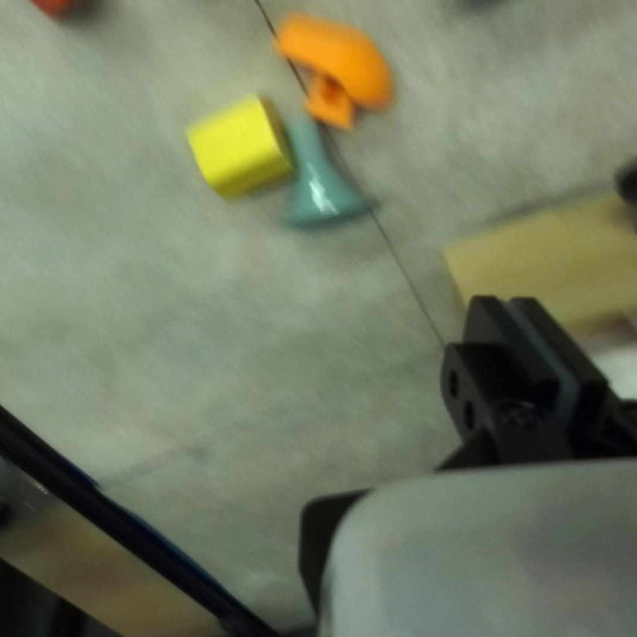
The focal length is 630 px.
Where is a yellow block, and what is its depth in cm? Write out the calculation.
Position in the image: (238, 142)
Edge pixels: (199, 165), (281, 131)
Size in pixels = sqrt((281 - 199)**2 + (165 - 131)**2) = 89 px
Physical size ~ 4.3 cm
Depth = focal length * physical size / size in pixels = 630 * 4.3 / 89 = 30.4 cm
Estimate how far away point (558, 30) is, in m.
0.305
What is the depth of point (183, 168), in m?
0.351
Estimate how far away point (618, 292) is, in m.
0.226
